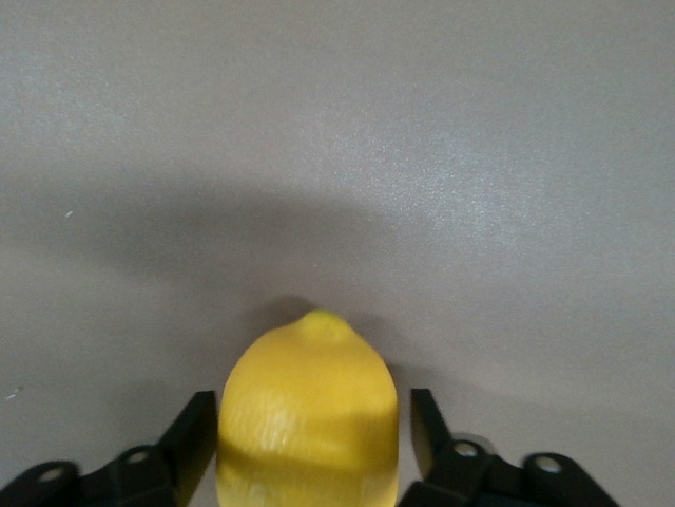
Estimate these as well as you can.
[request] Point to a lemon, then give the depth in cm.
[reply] [309, 418], 12.0 centimeters
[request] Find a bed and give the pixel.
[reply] not visible
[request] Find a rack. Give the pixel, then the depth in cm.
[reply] can't see any rack
